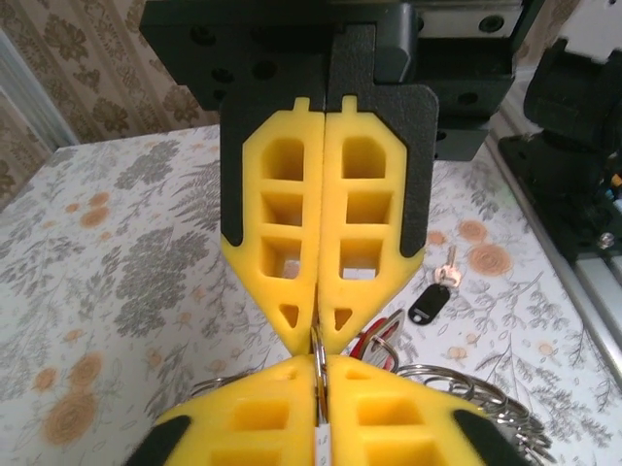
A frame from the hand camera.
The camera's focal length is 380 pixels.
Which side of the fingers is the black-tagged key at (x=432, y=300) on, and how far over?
About 10.4 centimeters right.

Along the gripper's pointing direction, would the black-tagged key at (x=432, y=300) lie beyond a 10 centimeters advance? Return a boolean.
true

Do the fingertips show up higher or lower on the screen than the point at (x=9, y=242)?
In the image, the fingertips appear lower than the point at (x=9, y=242).

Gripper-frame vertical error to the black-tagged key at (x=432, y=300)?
The gripper should go 13.1 centimeters down.

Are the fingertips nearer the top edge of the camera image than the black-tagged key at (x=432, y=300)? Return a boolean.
False.

